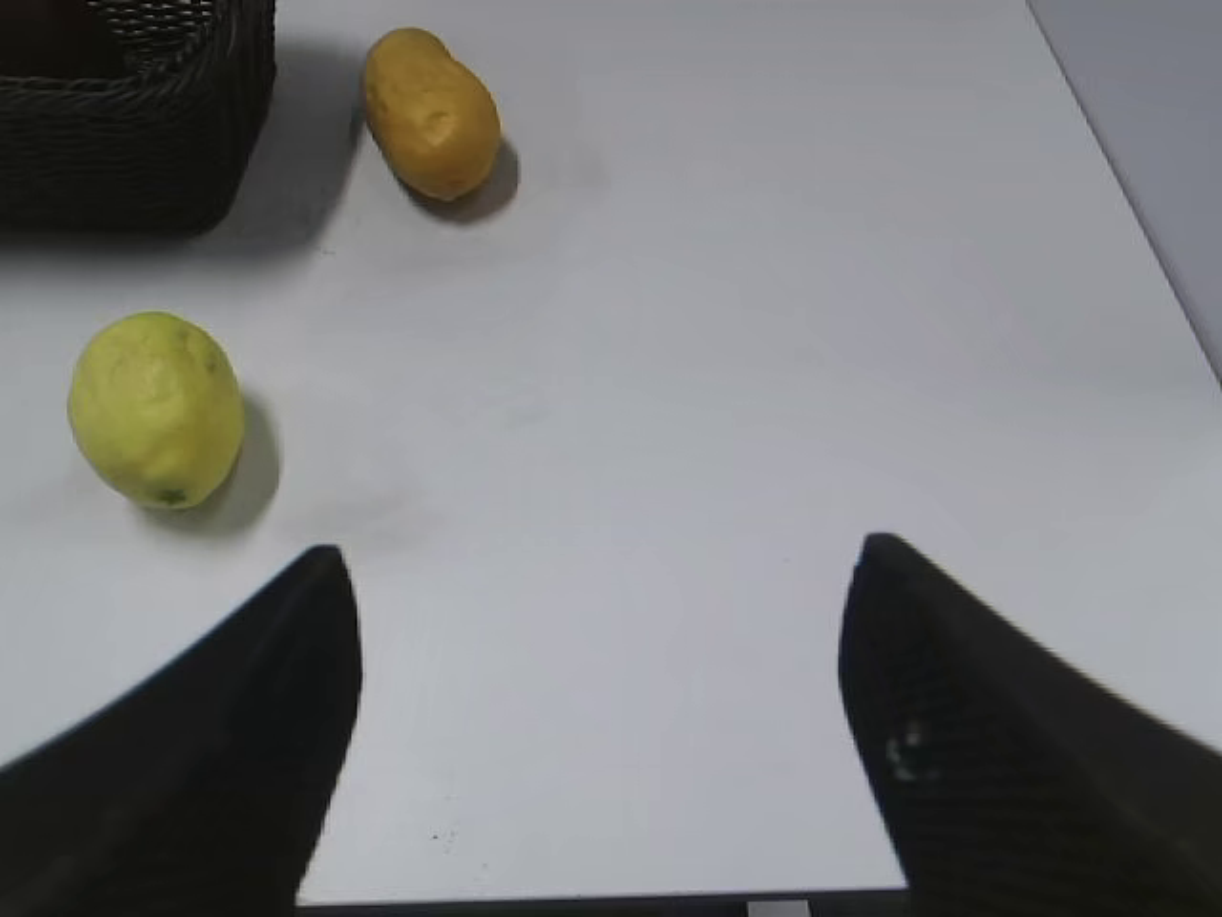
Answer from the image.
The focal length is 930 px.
Q1. the depth at the lemon?
1: 928 mm
2: 364 mm
3: 581 mm
A1. 2

Q2. How wide does the lemon measure?
1: 408 mm
2: 235 mm
3: 135 mm
4: 78 mm
A2. 4

Q3. Estimate depth: the orange-yellow oblong fruit.
1: 934 mm
2: 479 mm
A3. 2

Q4. Could you tell me how far apart the orange-yellow oblong fruit at x=434, y=109 and the lemon at x=157, y=409 really are?
1: 210 mm
2: 403 mm
A4. 1

